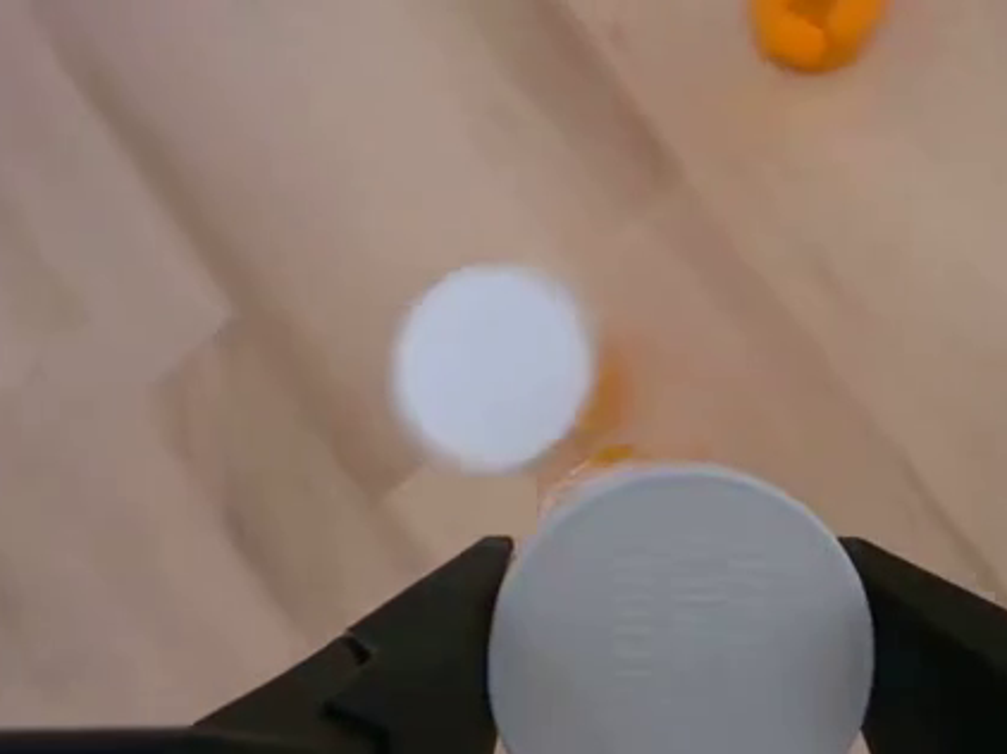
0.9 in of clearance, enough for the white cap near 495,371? No.
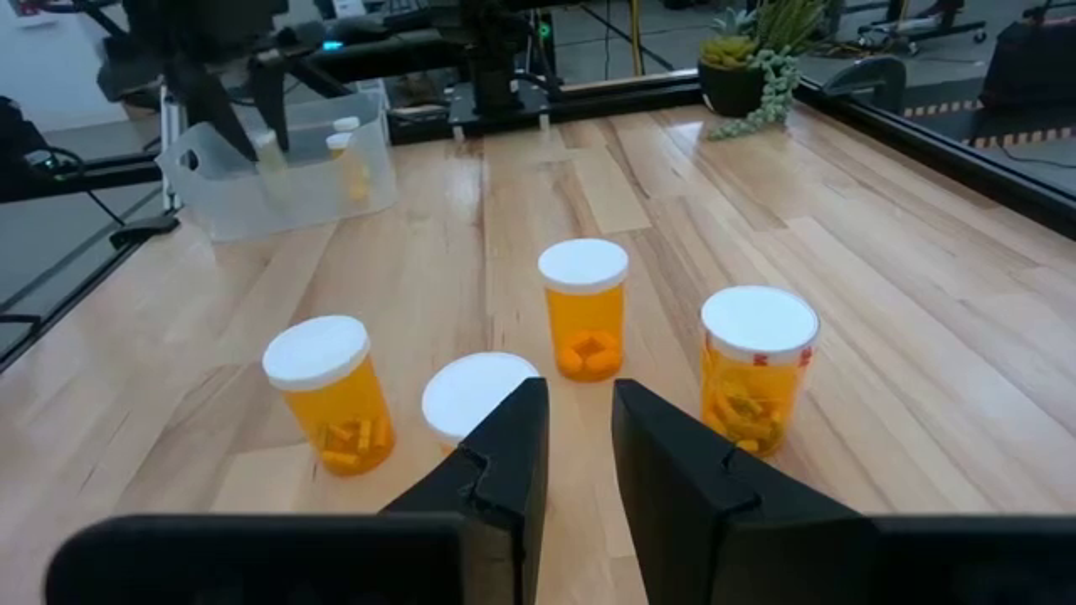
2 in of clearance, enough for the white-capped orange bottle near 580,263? Yes.
